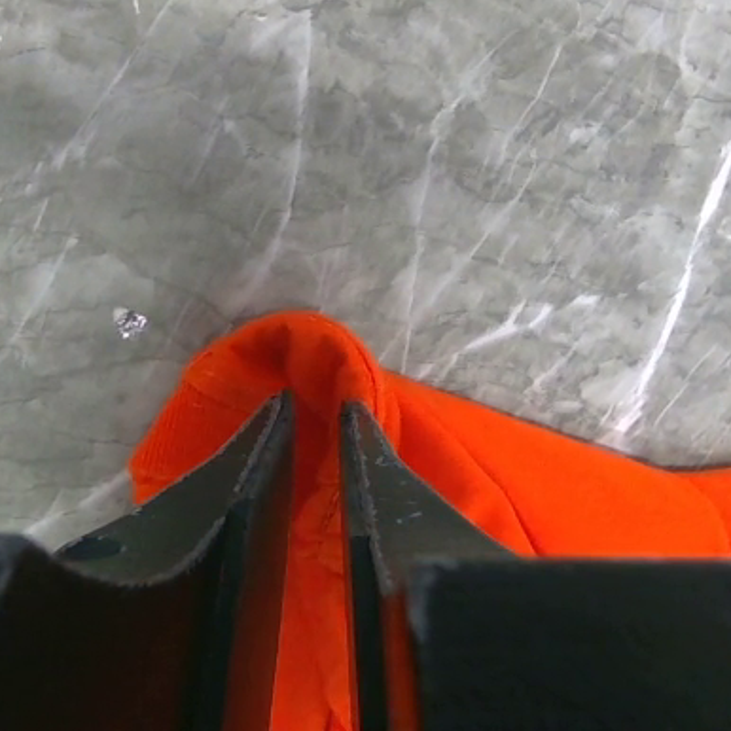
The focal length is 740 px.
- Does the cloth near (x=548, y=493) lie on the left-hand or right-hand side of the gripper?
- right
- how far till the fingertips are even with the cloth near (x=548, y=493)
- about 16 mm
